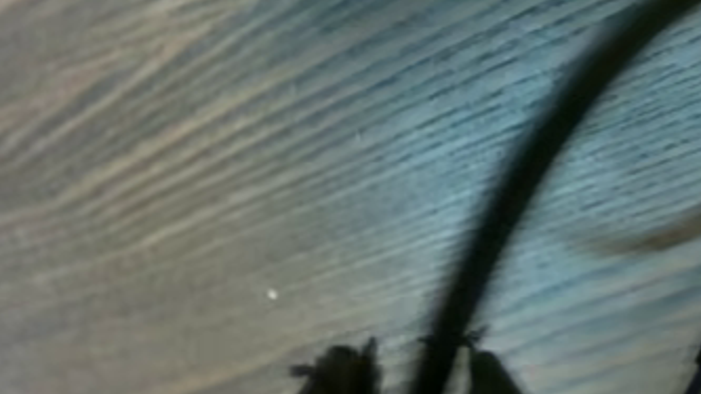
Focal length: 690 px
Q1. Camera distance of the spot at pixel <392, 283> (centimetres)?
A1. 17.3 cm

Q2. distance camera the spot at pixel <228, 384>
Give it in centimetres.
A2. 21.3 cm

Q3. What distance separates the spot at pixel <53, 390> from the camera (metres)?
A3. 0.229 m

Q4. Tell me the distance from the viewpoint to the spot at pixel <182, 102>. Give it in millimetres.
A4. 145 mm

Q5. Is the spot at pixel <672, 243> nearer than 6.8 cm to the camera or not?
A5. no

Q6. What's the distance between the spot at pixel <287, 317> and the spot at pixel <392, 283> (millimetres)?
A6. 33 mm

